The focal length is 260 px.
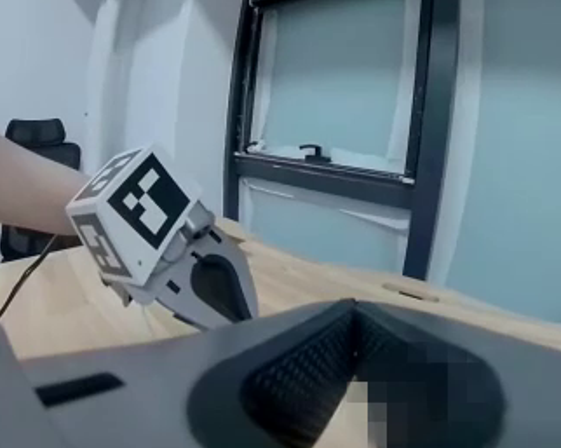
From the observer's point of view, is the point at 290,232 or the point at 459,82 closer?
the point at 459,82

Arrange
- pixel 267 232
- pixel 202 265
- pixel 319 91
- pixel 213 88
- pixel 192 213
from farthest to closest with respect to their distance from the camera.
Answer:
pixel 267 232
pixel 213 88
pixel 319 91
pixel 202 265
pixel 192 213

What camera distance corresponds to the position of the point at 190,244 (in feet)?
0.826

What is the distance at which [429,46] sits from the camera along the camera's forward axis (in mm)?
545

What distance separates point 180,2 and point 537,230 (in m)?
1.617

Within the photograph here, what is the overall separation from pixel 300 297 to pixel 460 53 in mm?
815

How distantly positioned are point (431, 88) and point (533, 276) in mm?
679

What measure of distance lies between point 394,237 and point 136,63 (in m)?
1.556

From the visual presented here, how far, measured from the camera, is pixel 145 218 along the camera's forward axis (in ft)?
0.657

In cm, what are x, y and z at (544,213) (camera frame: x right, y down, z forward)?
(74.8, 0.4, 51.2)

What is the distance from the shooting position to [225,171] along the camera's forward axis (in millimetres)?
1240

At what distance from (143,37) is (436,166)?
5.133 ft

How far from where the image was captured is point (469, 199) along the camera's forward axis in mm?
663

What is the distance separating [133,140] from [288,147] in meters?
0.870

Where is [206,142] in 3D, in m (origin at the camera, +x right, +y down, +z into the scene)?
(-0.331, -0.342, 1.136)

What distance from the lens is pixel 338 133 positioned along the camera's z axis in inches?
36.23

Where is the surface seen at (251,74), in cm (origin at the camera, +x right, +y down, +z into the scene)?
(-15.9, -65.3, 108.4)

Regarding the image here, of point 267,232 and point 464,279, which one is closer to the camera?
point 464,279

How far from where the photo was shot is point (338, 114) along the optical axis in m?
0.902

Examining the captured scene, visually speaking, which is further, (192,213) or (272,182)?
(272,182)

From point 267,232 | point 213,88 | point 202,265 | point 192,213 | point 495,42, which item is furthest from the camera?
point 267,232

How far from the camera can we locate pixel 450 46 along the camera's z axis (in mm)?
505

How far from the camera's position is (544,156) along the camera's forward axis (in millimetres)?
474
